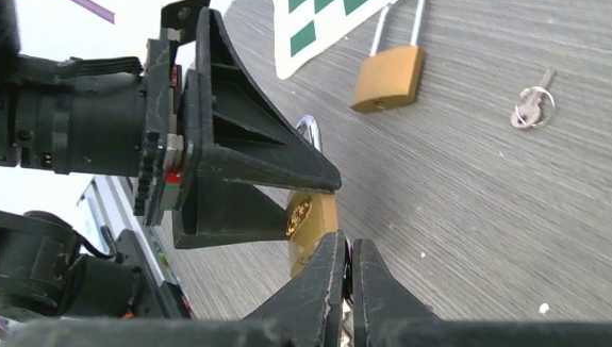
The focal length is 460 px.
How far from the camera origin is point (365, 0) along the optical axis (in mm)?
439

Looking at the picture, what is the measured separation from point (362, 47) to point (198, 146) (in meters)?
0.244

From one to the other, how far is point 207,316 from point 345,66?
0.833ft

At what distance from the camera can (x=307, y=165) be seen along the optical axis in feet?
0.822

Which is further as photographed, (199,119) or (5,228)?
(5,228)

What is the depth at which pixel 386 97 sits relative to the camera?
13.55 inches

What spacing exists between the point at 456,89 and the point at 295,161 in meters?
0.141

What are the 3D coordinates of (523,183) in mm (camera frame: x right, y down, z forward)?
(125, 6, 253)

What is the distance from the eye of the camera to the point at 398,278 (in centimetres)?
28.7

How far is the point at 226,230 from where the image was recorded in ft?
0.964

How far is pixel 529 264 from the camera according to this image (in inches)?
9.11

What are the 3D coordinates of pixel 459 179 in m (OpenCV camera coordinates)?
(0.098, 0.004, 0.285)

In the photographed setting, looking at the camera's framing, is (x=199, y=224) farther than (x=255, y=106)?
Yes

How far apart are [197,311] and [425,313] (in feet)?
1.227

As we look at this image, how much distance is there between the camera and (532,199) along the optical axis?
245 millimetres

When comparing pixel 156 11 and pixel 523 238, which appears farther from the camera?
pixel 156 11

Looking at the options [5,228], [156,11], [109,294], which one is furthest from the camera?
[109,294]

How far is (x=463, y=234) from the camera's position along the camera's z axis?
26.7cm

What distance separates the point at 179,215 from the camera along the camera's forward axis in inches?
11.50

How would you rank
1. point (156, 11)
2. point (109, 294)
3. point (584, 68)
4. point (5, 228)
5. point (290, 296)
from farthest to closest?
1. point (109, 294)
2. point (5, 228)
3. point (156, 11)
4. point (584, 68)
5. point (290, 296)

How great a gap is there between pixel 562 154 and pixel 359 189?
0.479ft

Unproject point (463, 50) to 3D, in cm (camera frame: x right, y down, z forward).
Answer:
(11.5, -8.9, 32.8)

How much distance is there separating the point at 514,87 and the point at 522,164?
0.185 feet
